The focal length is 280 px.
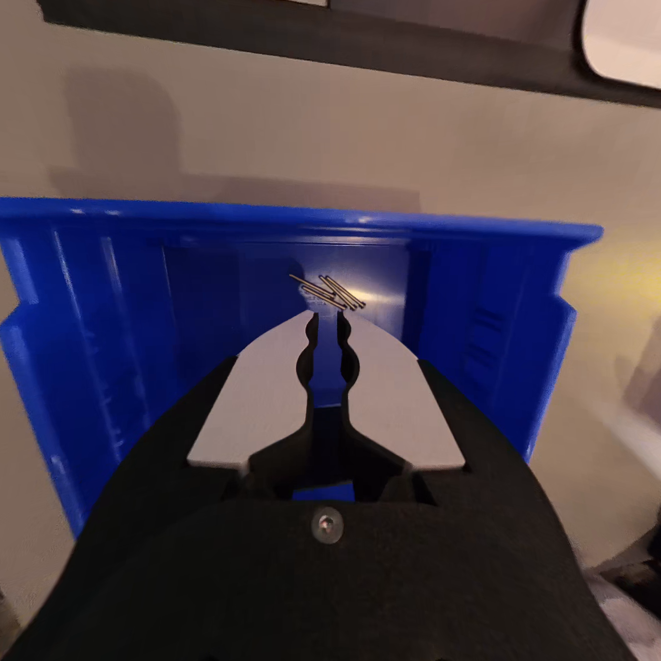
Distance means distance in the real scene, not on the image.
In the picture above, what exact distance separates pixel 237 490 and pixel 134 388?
113 millimetres

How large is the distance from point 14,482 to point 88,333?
0.197m

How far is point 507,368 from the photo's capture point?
0.152 metres

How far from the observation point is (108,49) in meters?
0.141

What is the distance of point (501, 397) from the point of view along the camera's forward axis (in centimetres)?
15.7

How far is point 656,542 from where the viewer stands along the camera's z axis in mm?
424

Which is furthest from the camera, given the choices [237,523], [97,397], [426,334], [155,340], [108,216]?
[426,334]

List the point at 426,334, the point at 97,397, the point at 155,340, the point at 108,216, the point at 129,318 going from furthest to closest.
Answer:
1. the point at 426,334
2. the point at 155,340
3. the point at 129,318
4. the point at 97,397
5. the point at 108,216

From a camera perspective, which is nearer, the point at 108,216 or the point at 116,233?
the point at 108,216

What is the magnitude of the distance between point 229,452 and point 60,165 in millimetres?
192

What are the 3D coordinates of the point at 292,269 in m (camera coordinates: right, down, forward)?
(-0.026, -0.042, 0.192)

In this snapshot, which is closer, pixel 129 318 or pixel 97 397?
pixel 97 397

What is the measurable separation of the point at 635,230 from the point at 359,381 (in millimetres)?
311

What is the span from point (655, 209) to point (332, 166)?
278mm

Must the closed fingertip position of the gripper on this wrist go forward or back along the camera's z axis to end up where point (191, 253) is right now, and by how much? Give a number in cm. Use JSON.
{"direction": "forward", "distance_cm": 3.2}

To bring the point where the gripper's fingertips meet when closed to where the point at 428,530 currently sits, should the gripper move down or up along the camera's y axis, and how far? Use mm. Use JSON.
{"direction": "down", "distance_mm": 43}

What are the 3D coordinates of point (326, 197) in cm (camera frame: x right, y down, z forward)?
(-0.3, -8.8, 18.3)

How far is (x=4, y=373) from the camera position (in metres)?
0.179

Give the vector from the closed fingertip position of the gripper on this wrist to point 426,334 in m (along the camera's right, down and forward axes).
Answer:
(0.076, 0.011, 0.075)

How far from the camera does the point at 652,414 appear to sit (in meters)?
0.327

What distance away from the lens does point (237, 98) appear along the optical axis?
0.157 meters

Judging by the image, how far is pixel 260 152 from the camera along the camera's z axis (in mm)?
168

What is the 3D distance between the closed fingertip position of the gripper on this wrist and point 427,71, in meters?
0.165

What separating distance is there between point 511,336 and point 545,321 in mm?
19

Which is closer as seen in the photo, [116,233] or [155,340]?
[116,233]

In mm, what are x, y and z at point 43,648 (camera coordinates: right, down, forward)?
(-40, 45, 39)

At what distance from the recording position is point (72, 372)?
10.4 cm
